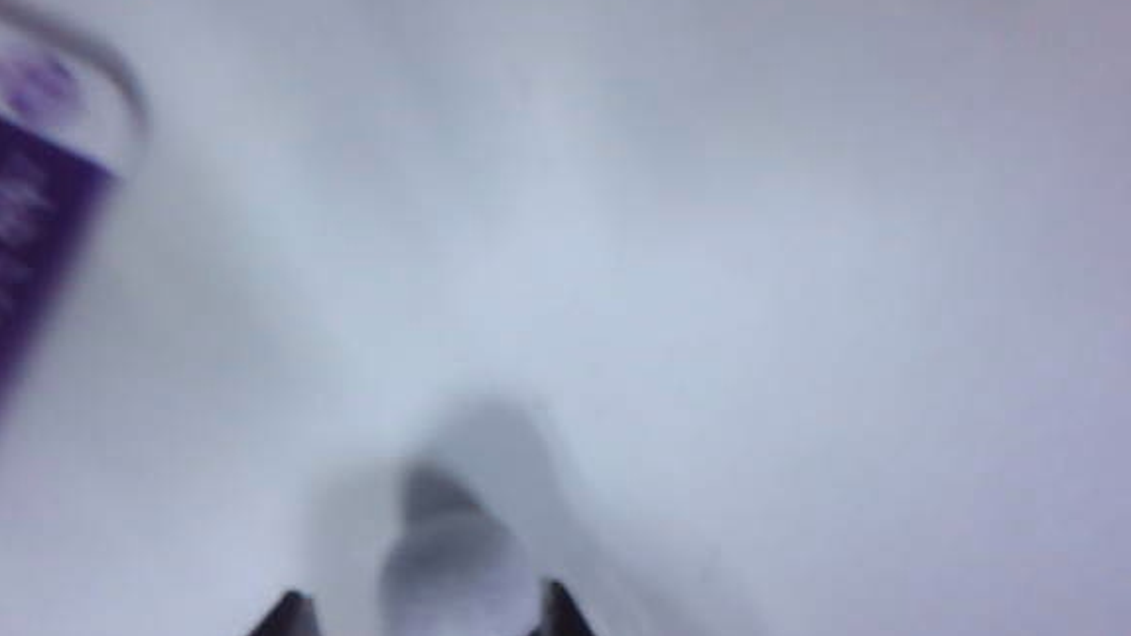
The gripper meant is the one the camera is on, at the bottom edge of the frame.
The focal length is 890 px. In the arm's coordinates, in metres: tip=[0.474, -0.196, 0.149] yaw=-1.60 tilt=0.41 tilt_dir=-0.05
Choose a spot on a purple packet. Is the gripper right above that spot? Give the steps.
Purple packet: at (2, 119)
Spot straight below the gripper: (460, 442)
Error right in the picture ≈ -0.071 m
Error up in the picture ≈ 0.053 m
Picture right, in the arm's axes = (cos(yaw), sin(yaw)) = (cos(-1.60), sin(-1.60)) = (-0.029, -1.000)
Picture up, in the arm's axes = (-sin(yaw), cos(yaw)) = (1.000, -0.029)
Move = error right × picture right + error up × picture up = -0.071 × (-0.029, -1.000) + 0.053 × (1.000, -0.029) = (0.055, 0.069) m
Target = tip + move = (0.474, -0.196) + (0.055, 0.069) = (0.529, -0.127) m
Length of the move = √(0.055² + 0.069²) = 0.088 m
Lined up (within 0.02 m)? 0.088 ≥ 0.02, so no
